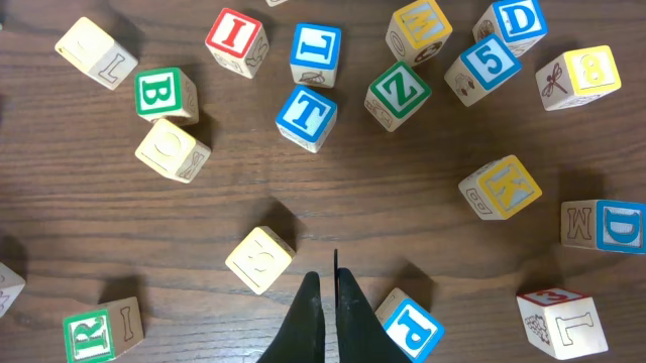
Question: If a gradient fades the image to black at its top edge, which of the yellow block near x=508, y=185 or the cube near x=561, y=323 would be dimmed more?
Answer: The yellow block

Question: Pulling the yellow block near x=508, y=185 to centre it in the picture: is the leading edge its left or right side?
Answer: Left

